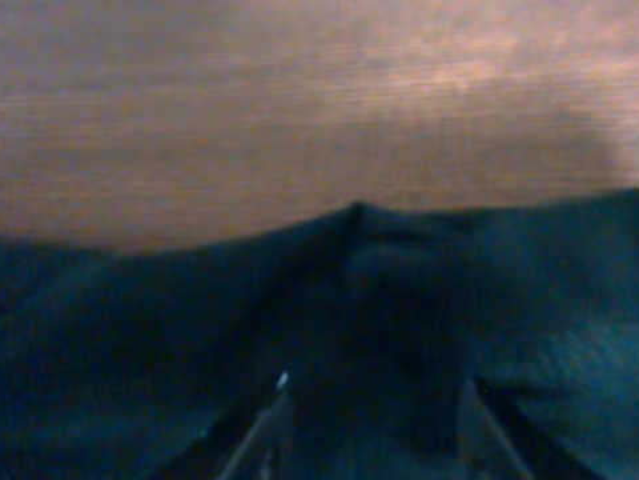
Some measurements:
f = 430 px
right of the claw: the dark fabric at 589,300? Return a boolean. true
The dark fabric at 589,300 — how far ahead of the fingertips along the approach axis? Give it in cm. 2
